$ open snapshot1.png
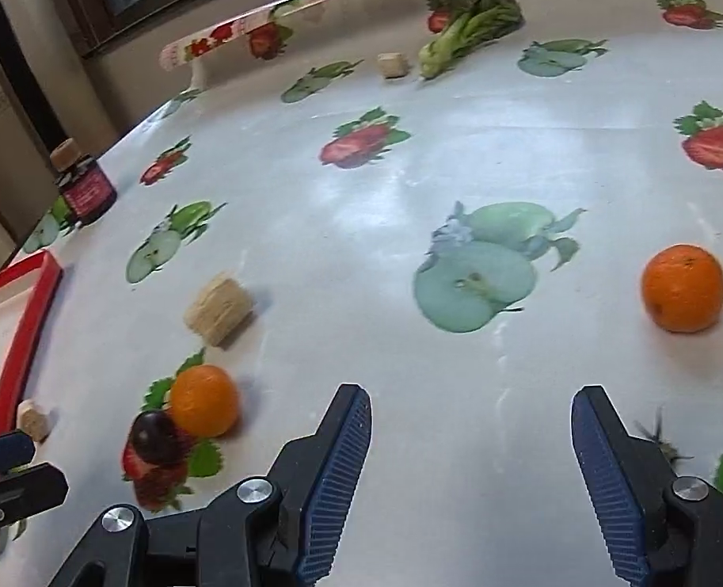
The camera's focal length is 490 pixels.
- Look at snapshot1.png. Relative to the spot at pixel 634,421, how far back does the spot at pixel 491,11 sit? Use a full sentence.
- Depth-wise, the spot at pixel 491,11 exceeds the spot at pixel 634,421 by 0.275 metres.
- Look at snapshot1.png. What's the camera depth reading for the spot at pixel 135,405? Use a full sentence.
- From the look of it, the spot at pixel 135,405 is 0.265 metres from the camera.
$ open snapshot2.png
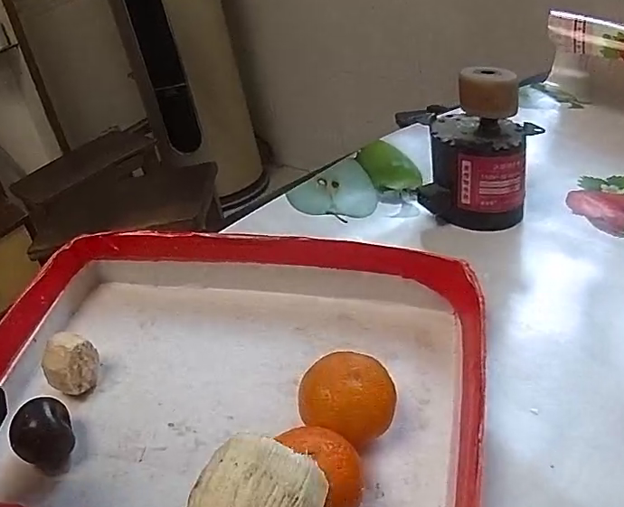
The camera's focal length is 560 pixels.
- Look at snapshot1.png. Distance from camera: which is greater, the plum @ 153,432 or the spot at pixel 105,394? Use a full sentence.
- Of the plum @ 153,432 and the spot at pixel 105,394, the one farther from the camera is the spot at pixel 105,394.
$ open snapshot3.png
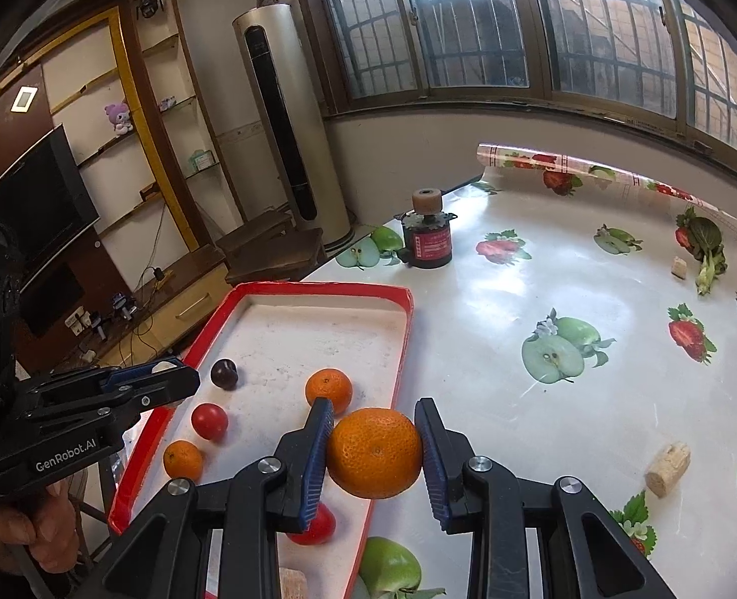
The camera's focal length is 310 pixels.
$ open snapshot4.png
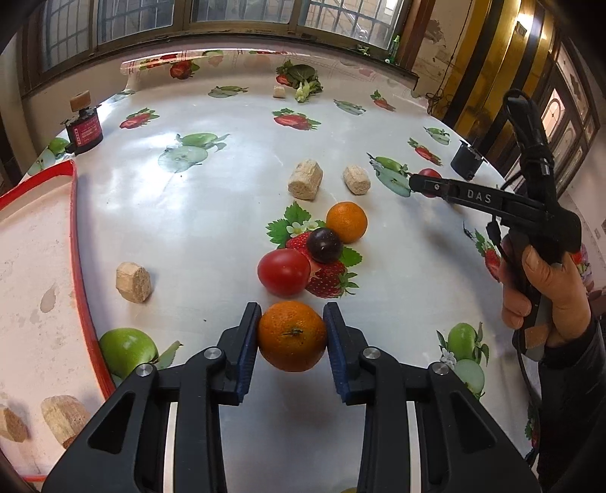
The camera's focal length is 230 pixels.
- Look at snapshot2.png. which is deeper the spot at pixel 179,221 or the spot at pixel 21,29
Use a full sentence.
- Seen from the camera, of the spot at pixel 179,221 and the spot at pixel 21,29 the further one is the spot at pixel 21,29.
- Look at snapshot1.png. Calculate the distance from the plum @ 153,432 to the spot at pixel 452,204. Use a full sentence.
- The distance of the plum @ 153,432 from the spot at pixel 452,204 is about 0.207 metres.
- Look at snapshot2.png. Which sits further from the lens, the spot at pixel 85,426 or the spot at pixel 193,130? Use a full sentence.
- Between the spot at pixel 193,130 and the spot at pixel 85,426, the object deeper in the scene is the spot at pixel 193,130.
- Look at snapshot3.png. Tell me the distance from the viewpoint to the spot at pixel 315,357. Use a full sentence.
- Seen from the camera, the spot at pixel 315,357 lies at a depth of 0.283 metres.
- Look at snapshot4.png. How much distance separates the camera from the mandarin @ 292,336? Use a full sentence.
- The range from the camera to the mandarin @ 292,336 is 0.099 metres.
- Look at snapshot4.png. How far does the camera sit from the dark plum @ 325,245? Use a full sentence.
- The dark plum @ 325,245 lies at roughly 0.167 metres from the camera.
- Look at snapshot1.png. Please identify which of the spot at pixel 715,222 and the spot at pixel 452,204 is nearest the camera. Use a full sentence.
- Weighing the spot at pixel 715,222 against the spot at pixel 452,204 for camera distance, the nearer is the spot at pixel 715,222.
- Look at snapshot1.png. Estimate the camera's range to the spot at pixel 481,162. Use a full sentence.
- The spot at pixel 481,162 appears at a camera distance of 0.297 metres.
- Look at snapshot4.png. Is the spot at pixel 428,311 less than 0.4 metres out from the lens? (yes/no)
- Yes
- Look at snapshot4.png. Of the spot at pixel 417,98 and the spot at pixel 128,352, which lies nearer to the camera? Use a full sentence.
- The nearer to the camera, of the spot at pixel 417,98 and the spot at pixel 128,352, is the spot at pixel 128,352.
